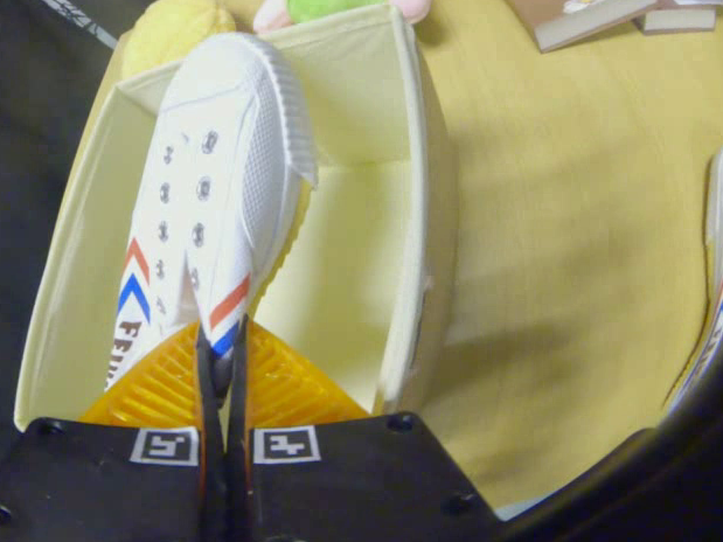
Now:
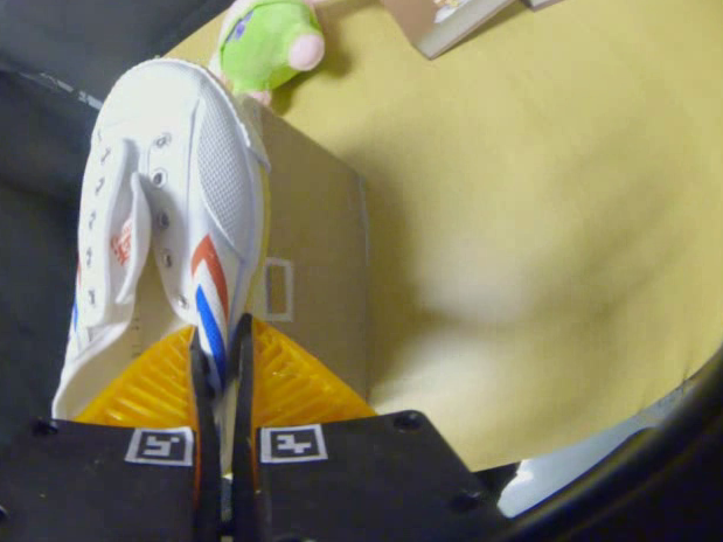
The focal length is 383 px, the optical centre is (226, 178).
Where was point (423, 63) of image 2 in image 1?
[532, 53]
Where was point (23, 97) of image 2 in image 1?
[28, 17]
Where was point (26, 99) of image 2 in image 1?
[30, 20]
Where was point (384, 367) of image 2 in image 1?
[427, 407]
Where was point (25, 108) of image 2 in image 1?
[26, 28]
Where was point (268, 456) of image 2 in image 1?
on the gripper
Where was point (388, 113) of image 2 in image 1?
[486, 98]
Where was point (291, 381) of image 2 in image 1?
on the gripper
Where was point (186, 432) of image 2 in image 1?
on the gripper
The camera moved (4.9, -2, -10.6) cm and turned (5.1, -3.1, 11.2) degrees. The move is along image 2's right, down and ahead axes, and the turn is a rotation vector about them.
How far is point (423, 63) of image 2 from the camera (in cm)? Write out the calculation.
Match in image 1: (532, 53)
Lens distortion: too large to triangulate
Depth ≈ 34.7 cm
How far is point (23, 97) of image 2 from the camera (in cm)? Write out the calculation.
Match in image 1: (28, 17)
Lens distortion: too large to triangulate
Depth ≈ 84.8 cm
